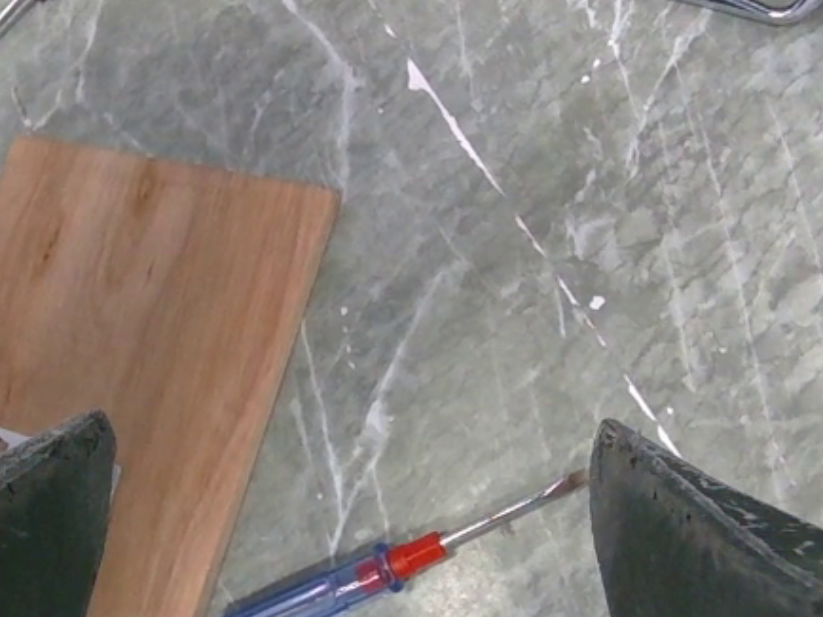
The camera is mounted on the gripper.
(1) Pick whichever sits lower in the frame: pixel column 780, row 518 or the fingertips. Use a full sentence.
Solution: Pixel column 780, row 518 is lower in the frame.
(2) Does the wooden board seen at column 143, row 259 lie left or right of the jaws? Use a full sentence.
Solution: Relative to my fingers, the wooden board seen at column 143, row 259 is on my left.
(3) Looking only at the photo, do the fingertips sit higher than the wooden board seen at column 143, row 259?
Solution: No.
